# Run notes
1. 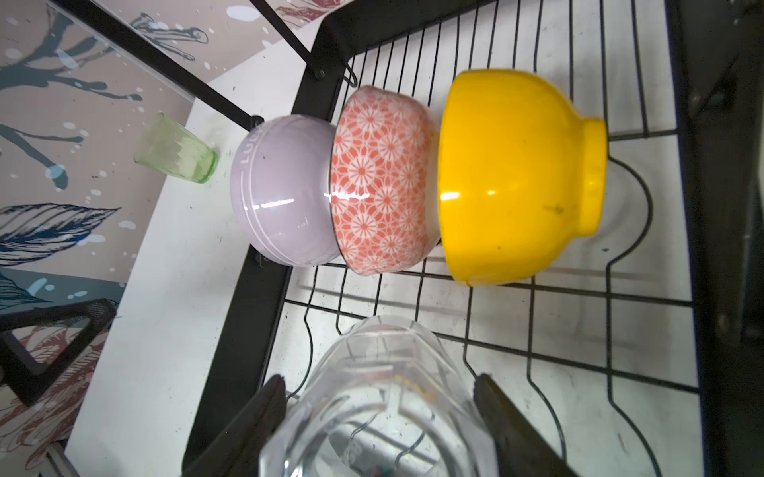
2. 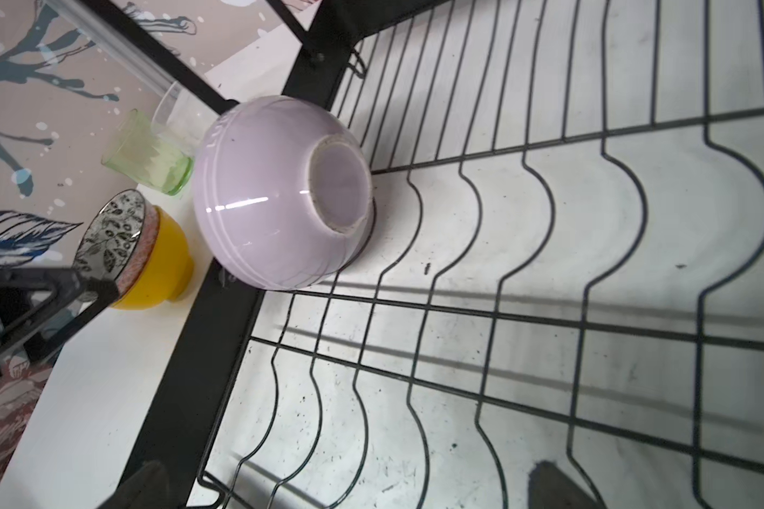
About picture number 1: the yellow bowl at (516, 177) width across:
0.067 m
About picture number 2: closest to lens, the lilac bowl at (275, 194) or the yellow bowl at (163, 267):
The lilac bowl
